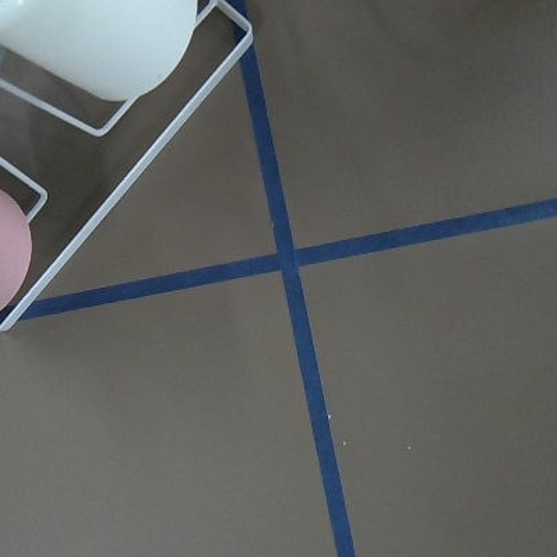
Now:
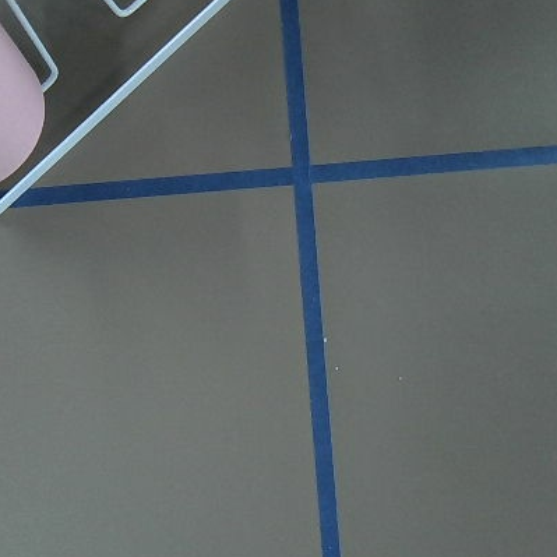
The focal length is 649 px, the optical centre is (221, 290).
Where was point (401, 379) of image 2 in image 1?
[409, 449]
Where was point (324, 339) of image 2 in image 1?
[328, 416]
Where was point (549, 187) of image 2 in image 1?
[537, 244]
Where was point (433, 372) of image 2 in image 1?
[441, 439]
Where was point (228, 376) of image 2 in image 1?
[238, 461]
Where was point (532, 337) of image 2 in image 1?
[538, 395]
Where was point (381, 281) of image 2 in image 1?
[378, 354]
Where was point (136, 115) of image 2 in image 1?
[124, 221]
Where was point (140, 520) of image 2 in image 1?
out of view
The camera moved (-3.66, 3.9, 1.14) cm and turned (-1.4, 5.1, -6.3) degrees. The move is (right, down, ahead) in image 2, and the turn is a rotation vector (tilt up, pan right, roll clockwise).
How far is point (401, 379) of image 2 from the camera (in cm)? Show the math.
Same point in image 1: (409, 449)
Lens distortion: small
Without the rotation = (409, 449) rotated by (1.4, -5.1, 6.3) degrees = (330, 445)
Parallax in x = 330 − 401 = -71 px
Pixels from centre = 330 − 221 = 109 px
Depth = (focal length × move right − pixels from centre × move ahead) / parallax = (649 × (-3.66) − 109 × 1.14) / (-71) = (-2375.34 − 124.26) / (-71) = -2499.6 / (-71) = 35.2 cm
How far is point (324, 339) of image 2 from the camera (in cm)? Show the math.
Same point in image 1: (328, 416)
Lens distortion: small
Without the rotation = (328, 416) rotated by (1.4, -5.1, 6.3) degrees = (256, 406)
Parallax in x = 256 − 324 = -68 px
Pixels from centre = 256 − 221 = 35 px
Depth = (focal length × move right − pixels from centre × move ahead) / parallax = (649 × (-3.66) − 35 × 1.14) / (-68) = (-2375.34 − 39.9) / (-68) = -2415.24 / (-68) = 35.5 cm
